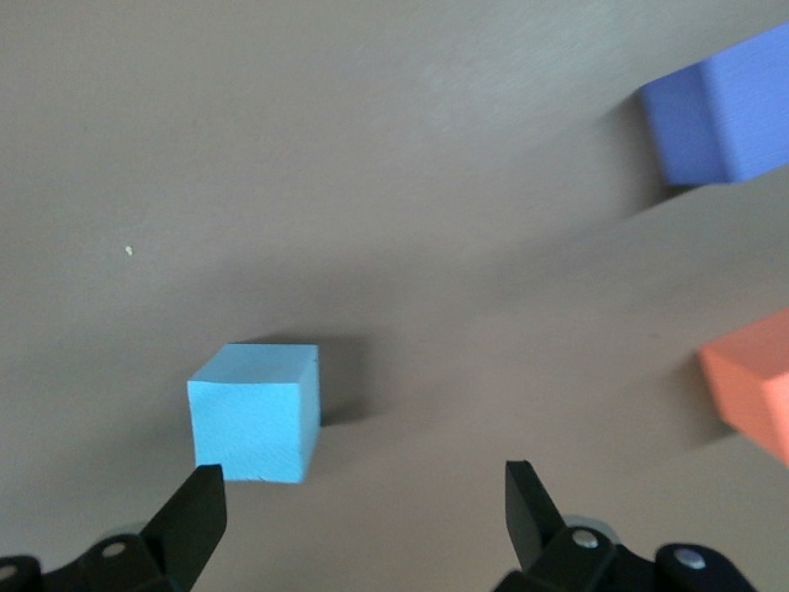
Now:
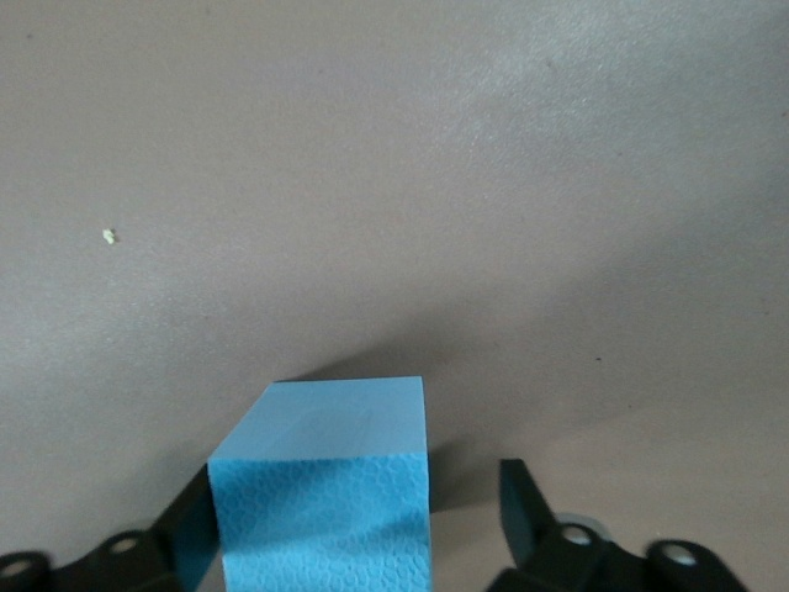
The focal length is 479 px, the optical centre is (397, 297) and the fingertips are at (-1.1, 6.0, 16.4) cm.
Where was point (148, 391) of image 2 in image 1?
[149, 345]
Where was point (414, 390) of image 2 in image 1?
[310, 353]
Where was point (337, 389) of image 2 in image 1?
[267, 348]
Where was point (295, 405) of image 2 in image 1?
[238, 357]
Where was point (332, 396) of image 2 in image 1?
[262, 354]
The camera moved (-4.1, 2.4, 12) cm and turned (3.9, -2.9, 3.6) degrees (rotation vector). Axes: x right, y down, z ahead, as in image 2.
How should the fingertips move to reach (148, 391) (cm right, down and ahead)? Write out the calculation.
Match in image 1: (149, 345)
Lens distortion: small
Without the rotation = (149, 345) rotated by (-3.9, 2.9, -3.6) degrees = (181, 391)
Parallax in x = 181 - 148 = 33 px
Pixels from centre = 181 - 397 = -216 px
Depth = (focal length * move right - pixels from centre * move ahead) / parallax = (479 * (-4.1) - (-216) * 12) / 33 = (-1963.9 - (-2592)) / 33 = 628.1 / 33 = 19.0 cm
Right of the camera = (x - centre x) * depth / focal length = (148 - 397) * 19.0 / 479 = -9.9 cm
Down from the camera = (y - centre y) * depth / focal length = (391 - 297) * 19.0 / 479 = 3.7 cm
From the fingertips = (right, down, depth) - fingertips = (-9.9, 3.7, 19.0) - (-1.1, 6.0, 16.4) = (-8.8, -2.3, 2.6) cm
Between the fingers? no
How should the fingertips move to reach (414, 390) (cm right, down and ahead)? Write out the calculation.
Match in image 1: (310, 353)
Lens distortion: small
Without the rotation = (310, 353) rotated by (-3.9, 2.9, -3.6) degrees = (339, 390)
Parallax in x = 339 - 414 = -75 px
Pixels from centre = 339 - 397 = -58 px
Depth = (focal length * move right - pixels from centre * move ahead) / parallax = (479 * (-4.1) - (-58) * 12) / (-75) = (-1963.9 - (-696)) / (-75) = -1267.9 / (-75) = 16.9 cm
Right of the camera = (x - centre x) * depth / focal length = (414 - 397) * 16.9 / 479 = 0.6 cm
Down from the camera = (y - centre y) * depth / focal length = (390 - 297) * 16.9 / 479 = 3.3 cm
From the fingertips = (right, down, depth) - fingertips = (0.6, 3.3, 16.9) - (-1.1, 6.0, 16.4) = (1.7, -2.7, 0.5) cm
Between the fingers? no
